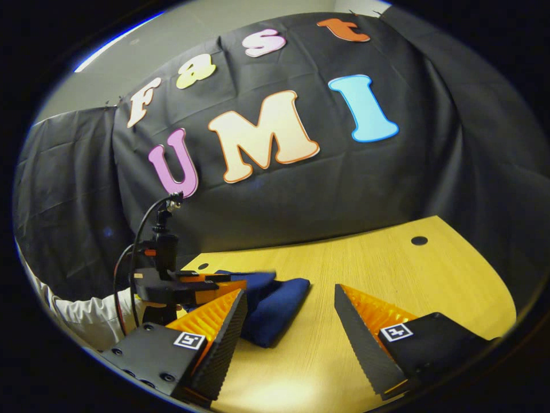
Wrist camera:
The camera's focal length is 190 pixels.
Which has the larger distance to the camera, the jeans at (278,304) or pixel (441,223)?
pixel (441,223)
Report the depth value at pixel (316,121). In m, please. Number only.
0.550
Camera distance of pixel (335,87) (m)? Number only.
0.493
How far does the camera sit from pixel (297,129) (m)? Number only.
0.572
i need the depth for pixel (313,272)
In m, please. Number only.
0.506
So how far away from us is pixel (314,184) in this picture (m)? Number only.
0.612
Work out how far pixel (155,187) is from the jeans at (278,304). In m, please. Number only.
0.816
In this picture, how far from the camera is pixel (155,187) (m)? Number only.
0.777
